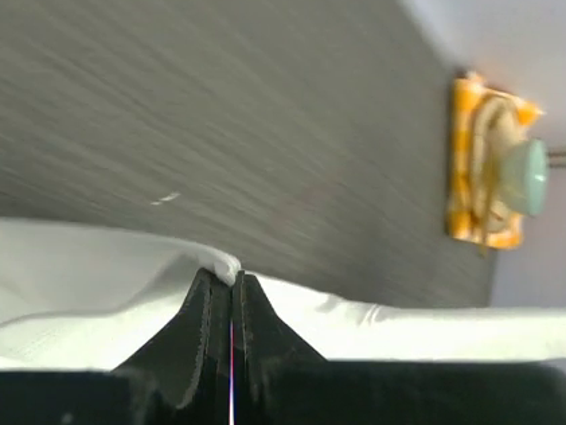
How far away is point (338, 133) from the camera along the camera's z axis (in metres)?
0.52

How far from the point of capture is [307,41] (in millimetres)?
479

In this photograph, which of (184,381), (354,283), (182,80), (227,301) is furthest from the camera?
(354,283)

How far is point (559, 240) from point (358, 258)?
49.9 centimetres

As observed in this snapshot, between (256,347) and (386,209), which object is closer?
(256,347)

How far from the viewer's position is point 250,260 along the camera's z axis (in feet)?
1.40

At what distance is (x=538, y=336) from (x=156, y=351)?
41.2cm

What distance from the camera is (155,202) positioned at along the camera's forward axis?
1.151 feet

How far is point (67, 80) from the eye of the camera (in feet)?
0.98

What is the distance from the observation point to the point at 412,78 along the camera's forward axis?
642 mm

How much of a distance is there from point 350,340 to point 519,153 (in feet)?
1.45

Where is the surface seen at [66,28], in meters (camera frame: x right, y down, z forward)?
(-0.126, -0.107, 0.298)

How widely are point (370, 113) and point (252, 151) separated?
19.3 centimetres

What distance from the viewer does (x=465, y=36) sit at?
0.69m

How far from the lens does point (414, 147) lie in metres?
0.65

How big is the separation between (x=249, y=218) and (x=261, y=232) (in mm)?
19

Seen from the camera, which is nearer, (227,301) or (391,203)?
(227,301)

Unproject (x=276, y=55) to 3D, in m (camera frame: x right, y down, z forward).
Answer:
(-0.006, -0.131, 0.446)

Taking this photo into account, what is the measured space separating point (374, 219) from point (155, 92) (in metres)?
0.30

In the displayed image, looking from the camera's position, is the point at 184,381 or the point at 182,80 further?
the point at 182,80

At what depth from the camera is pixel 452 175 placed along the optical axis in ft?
2.37

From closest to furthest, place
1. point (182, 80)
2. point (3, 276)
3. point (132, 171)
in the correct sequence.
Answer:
point (3, 276), point (132, 171), point (182, 80)

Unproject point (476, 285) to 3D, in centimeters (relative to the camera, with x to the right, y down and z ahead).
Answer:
(29.3, 11.2, 82.3)
